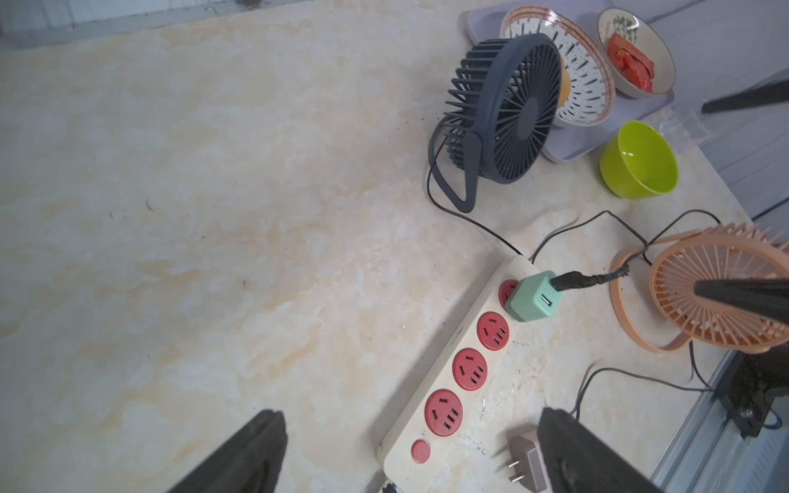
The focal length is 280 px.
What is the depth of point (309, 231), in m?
0.282
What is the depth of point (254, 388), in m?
0.236
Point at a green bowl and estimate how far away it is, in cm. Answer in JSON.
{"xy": [638, 162], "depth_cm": 42.5}
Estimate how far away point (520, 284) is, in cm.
28.5
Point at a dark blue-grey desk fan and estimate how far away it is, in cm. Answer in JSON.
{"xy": [508, 107], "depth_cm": 26.0}
